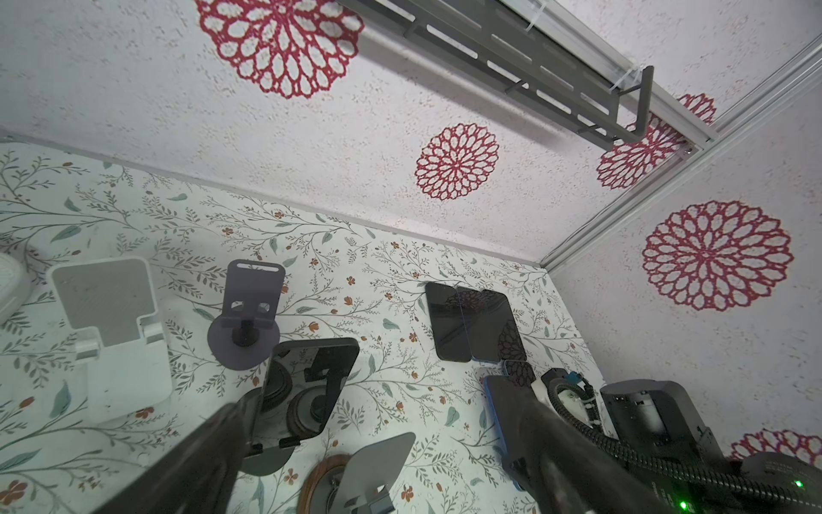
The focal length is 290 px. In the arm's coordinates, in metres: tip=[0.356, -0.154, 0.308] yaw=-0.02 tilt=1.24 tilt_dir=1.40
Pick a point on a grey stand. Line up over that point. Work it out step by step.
Grey stand: pixel (355, 489)
Going straight down, the gripper lands at: (272, 496)
Error right in the image ≈ 0.053 m
Error up in the image ≈ -0.002 m
Image right, in the arm's axes = (cos(yaw), sin(yaw)) = (cos(-0.02), sin(-0.02)) = (1.000, -0.020)
Image up, in the arm's axes = (-sin(yaw), cos(yaw)) = (0.020, 1.000)
Move = error right × image right + error up × image up = 0.053 × (1.000, -0.020) + (-0.002) × (0.020, 1.000) = (0.053, -0.003) m
New position = tip + move = (0.356, -0.154) + (0.053, -0.003) = (0.409, -0.157) m
Distance to move = √(0.053² + (-0.003)²) = 0.053 m
Lined up already (within 0.02 m)? 0.053 ≥ 0.02, so no
